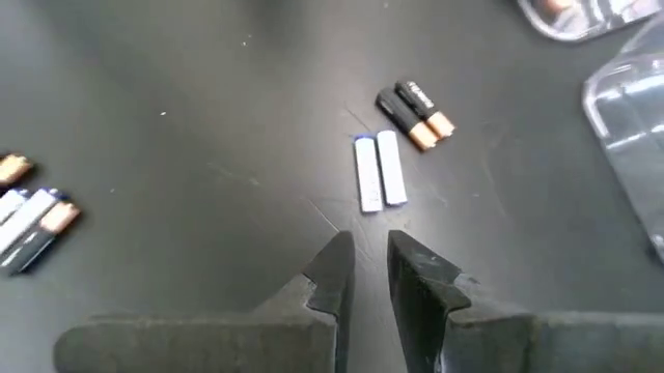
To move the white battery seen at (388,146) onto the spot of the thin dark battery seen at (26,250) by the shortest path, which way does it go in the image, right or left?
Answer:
Left
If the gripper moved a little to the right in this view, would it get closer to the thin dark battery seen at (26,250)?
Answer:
No
